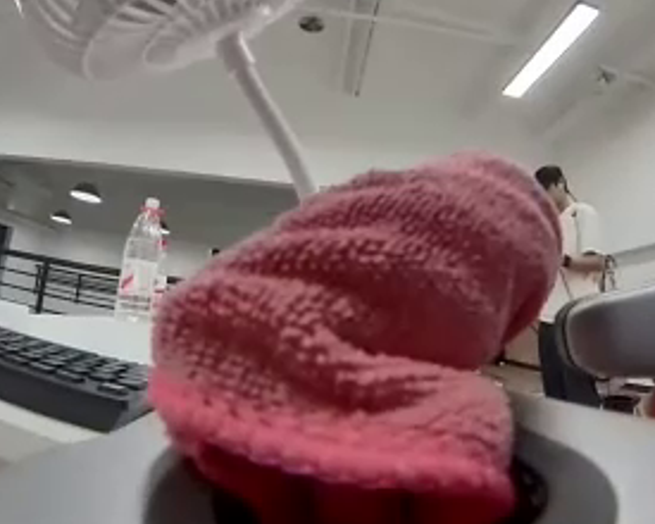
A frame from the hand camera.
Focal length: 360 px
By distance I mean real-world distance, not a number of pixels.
Query: Between the spot at pixel (370, 148) and the spot at pixel (420, 122), what's the distance? Roughly is fine.
Result: 72 centimeters
Query: Please give distance of the spot at pixel (448, 105) from the spot at pixel (503, 67). Roughly is fine.
Result: 90 centimeters
Query: For this photo, is the spot at pixel (503, 67) or the spot at pixel (420, 122) closer to the camera?
Result: the spot at pixel (503, 67)
Query: Given the spot at pixel (120, 146) and the spot at pixel (591, 72), return the one farther from the camera.
Result: the spot at pixel (120, 146)
Query: What distance is the spot at pixel (141, 110) from the camera at? Roughly is fine.
Result: 362 centimeters
Query: Give me the range from the camera to the spot at pixel (448, 105). Roughly is fine.
Result: 385 centimeters
Query: how far is it the spot at pixel (120, 146) to the spot at pixel (141, 110)
Roughly is fine.
Result: 47 centimeters
Query: What's the distance to the spot at pixel (370, 148) from the camera position? Roughly is fine.
Result: 377 centimeters
